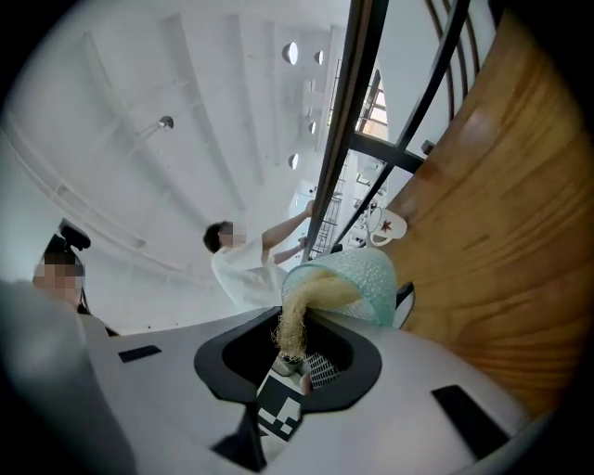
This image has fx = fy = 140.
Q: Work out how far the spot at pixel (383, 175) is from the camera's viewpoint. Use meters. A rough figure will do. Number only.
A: 0.46
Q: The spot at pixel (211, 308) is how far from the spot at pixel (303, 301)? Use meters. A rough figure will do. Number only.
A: 4.59
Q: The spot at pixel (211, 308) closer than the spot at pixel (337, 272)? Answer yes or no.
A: no
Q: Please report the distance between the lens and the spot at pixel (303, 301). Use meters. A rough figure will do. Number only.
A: 0.10
